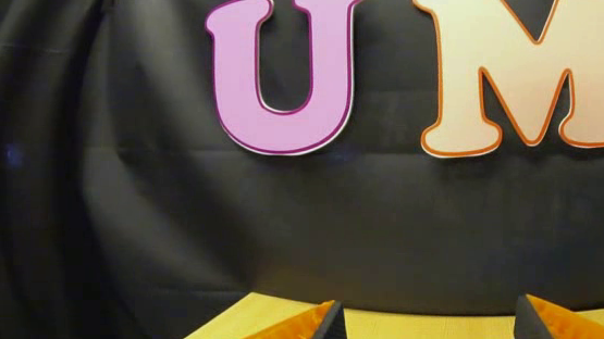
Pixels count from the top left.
[request] What's the depth of pixel x=454, y=45 in this frame? In cm, please.
[reply] 42.2
[request] How far does the camera sit from pixel x=159, y=214? In cm, please.
[reply] 69.8
[request] How far does pixel x=220, y=107 lie from the point of view of this shot? In cm, please.
[reply] 60.7
[request] Which one is closer up, pixel x=517, y=199 or pixel x=235, y=87?
[reply] pixel x=517, y=199
[request] the depth at pixel x=521, y=289? In cm, please.
[reply] 43.2
